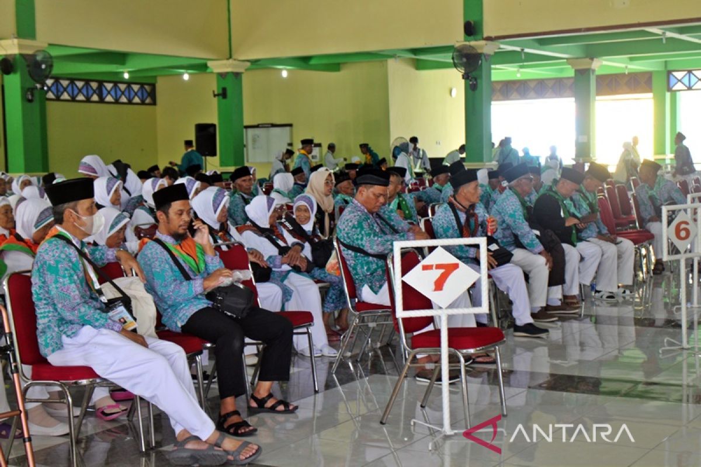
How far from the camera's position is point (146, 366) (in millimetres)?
4082

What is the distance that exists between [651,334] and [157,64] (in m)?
13.0

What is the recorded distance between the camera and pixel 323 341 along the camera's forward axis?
6398 millimetres

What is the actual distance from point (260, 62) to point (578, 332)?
444 inches

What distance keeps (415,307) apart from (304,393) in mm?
935

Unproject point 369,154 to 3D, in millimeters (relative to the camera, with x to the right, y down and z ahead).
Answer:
(357, -1476, 17734)

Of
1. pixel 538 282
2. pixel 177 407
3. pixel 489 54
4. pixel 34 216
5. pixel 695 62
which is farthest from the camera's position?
pixel 695 62

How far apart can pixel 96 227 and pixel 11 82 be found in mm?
8058

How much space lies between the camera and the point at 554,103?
27.2m

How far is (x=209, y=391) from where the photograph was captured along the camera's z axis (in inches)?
214

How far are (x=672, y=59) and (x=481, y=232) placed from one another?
19.2 metres

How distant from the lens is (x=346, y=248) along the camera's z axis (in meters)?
5.82

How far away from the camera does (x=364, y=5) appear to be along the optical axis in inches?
516

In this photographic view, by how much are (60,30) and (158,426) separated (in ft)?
28.2

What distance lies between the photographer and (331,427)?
15.2 ft

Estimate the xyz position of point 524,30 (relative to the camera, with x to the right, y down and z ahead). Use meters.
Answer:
(2.20, -2.57, 11.94)

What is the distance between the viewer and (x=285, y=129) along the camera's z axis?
20766 mm

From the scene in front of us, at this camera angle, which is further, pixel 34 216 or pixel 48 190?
pixel 34 216

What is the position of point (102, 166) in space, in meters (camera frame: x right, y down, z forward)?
(-2.45, -0.66, 9.32)

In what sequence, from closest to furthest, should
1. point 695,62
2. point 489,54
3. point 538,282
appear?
point 538,282, point 489,54, point 695,62

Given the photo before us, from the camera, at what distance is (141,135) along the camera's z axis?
73.5ft

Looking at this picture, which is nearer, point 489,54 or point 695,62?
point 489,54
